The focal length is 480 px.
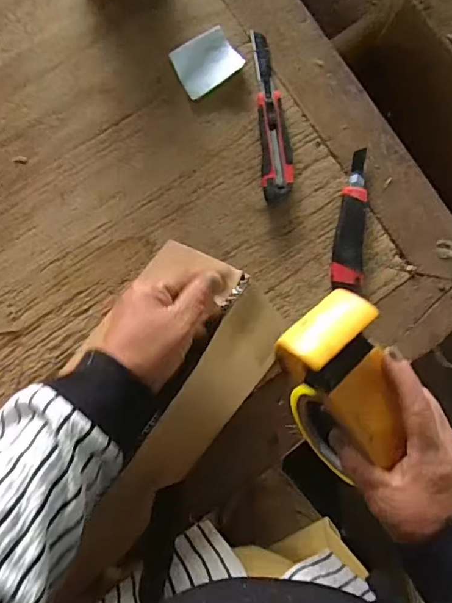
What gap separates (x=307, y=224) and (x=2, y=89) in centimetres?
40.2

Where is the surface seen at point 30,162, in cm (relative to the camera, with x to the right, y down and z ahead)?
(-23.5, -16.7, 58.1)

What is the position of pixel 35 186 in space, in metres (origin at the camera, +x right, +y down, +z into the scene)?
(-0.229, -0.138, 0.579)

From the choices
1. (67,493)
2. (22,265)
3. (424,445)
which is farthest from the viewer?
(22,265)

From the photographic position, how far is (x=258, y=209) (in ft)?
1.944

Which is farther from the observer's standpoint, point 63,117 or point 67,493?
point 63,117

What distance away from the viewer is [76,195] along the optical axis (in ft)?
1.912

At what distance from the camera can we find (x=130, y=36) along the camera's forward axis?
23.09 inches

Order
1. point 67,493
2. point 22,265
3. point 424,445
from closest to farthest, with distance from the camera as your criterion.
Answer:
point 67,493 → point 424,445 → point 22,265

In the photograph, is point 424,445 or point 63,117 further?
point 63,117

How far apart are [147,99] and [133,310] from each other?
0.364m

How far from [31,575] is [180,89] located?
1.733 ft

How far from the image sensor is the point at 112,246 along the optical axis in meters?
0.585

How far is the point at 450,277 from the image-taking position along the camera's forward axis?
2.003 feet

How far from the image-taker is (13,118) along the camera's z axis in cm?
58.0

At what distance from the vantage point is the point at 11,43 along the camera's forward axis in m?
0.577

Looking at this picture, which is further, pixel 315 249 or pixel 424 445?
pixel 315 249

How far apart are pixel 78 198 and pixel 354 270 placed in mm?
345

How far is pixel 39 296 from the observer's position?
577 millimetres

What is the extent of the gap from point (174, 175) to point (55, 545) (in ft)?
1.414

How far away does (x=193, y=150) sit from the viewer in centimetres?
59.8

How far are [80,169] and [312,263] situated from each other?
30.5cm

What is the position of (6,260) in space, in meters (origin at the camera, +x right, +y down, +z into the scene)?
(-0.260, -0.048, 0.572)
